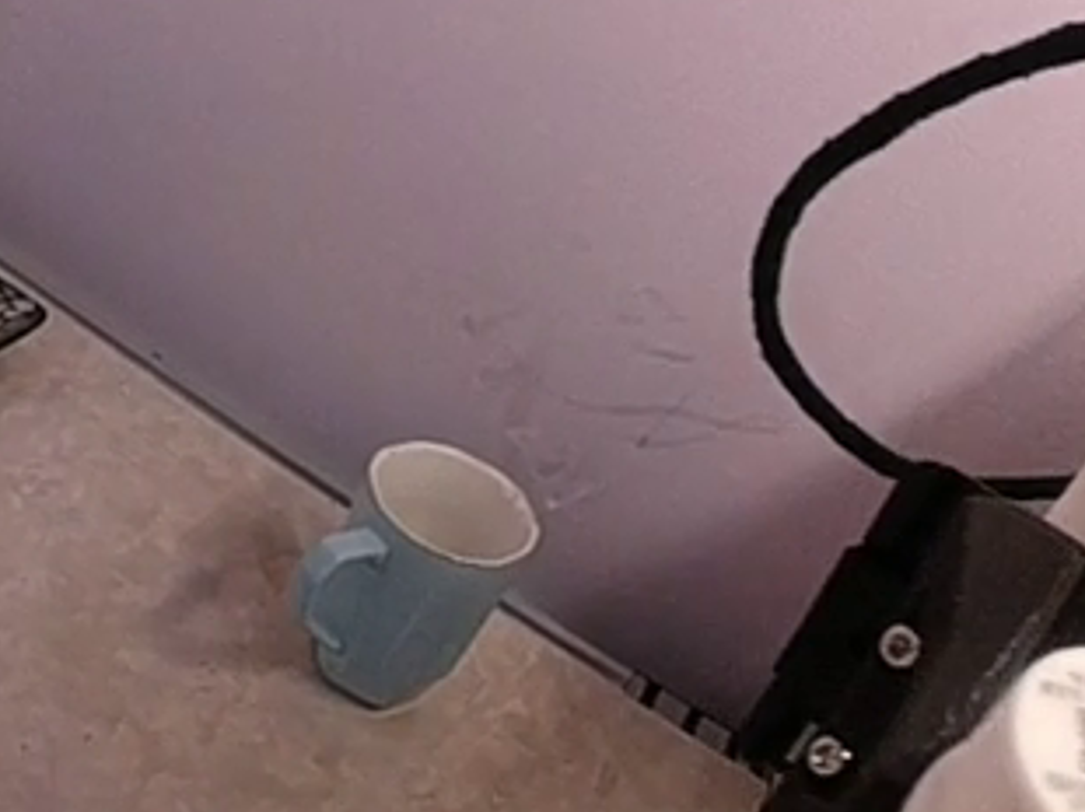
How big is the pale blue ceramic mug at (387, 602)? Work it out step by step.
Real size ≈ 12.5 cm
Endpoints: (334, 681), (481, 463)
Apparent size = sqrt((481 - 334)^2 + (681 - 463)^2) = 263 px
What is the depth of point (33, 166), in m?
0.861
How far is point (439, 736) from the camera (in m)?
0.581
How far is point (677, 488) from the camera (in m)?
0.707
